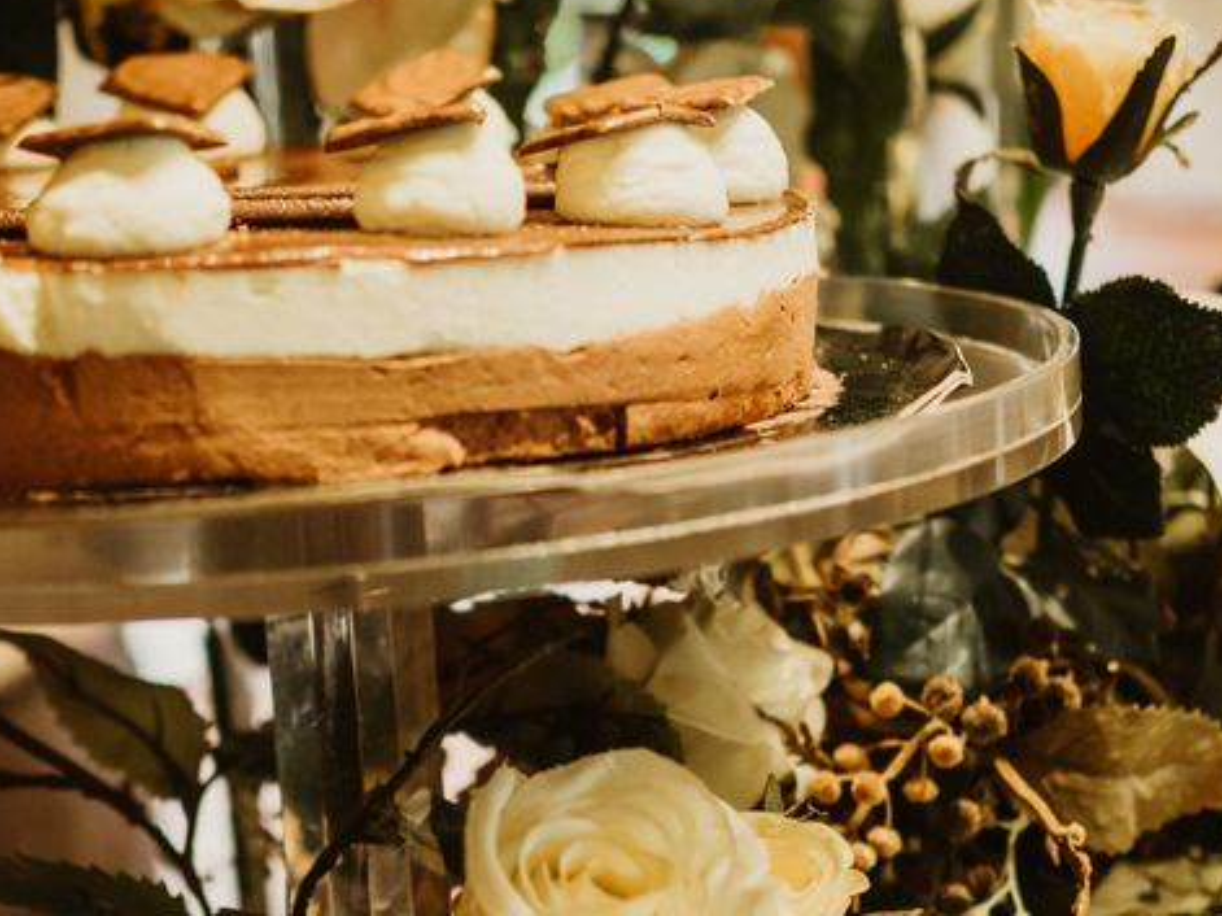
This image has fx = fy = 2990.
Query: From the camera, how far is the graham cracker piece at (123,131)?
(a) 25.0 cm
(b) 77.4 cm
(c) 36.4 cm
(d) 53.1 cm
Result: (d)
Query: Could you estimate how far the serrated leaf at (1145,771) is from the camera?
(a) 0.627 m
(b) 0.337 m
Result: (a)
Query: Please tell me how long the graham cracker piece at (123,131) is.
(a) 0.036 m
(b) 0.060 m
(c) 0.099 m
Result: (a)
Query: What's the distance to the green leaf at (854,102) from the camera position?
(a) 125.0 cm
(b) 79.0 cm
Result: (b)
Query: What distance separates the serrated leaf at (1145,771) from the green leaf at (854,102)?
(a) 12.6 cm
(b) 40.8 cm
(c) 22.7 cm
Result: (c)
